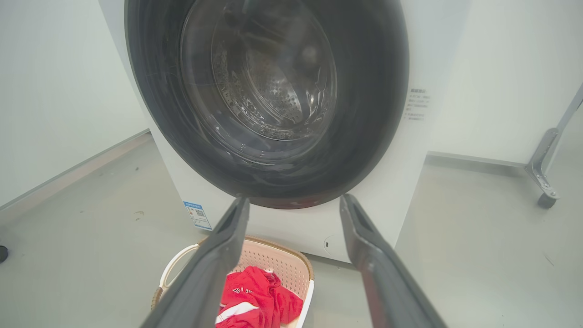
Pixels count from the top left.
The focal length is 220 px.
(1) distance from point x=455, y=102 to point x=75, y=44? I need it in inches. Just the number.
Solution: 50.7
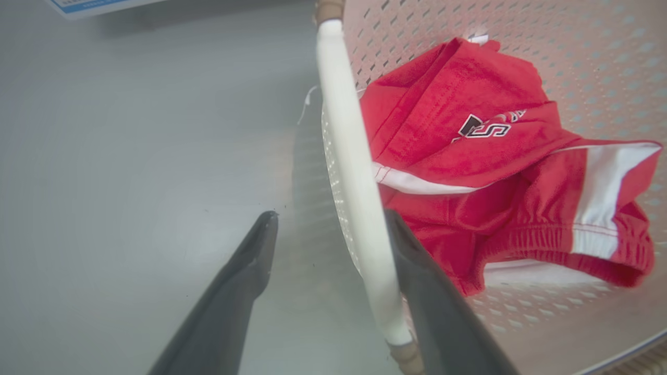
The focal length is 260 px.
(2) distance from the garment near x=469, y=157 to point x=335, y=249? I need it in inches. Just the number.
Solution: 5.4
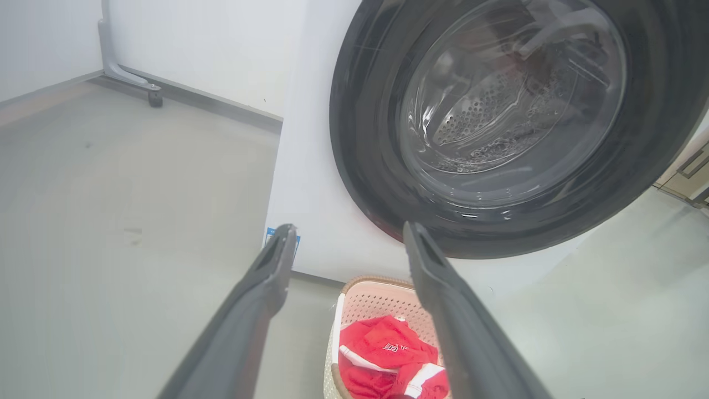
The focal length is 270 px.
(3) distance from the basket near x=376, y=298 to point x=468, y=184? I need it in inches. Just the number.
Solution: 11.2
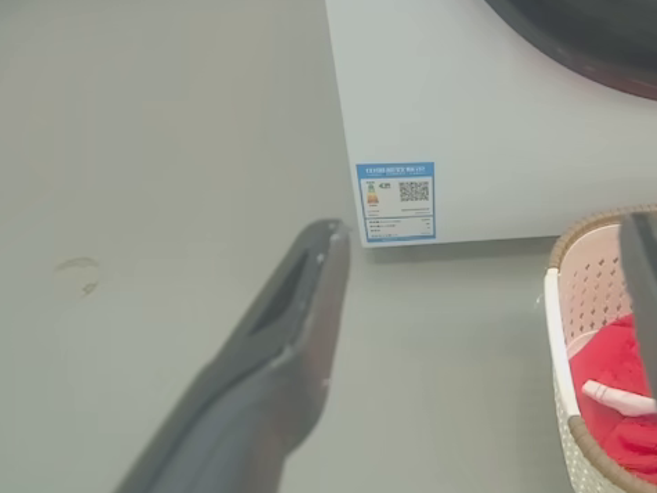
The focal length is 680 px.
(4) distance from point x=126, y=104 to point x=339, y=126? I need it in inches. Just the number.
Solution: 10.6
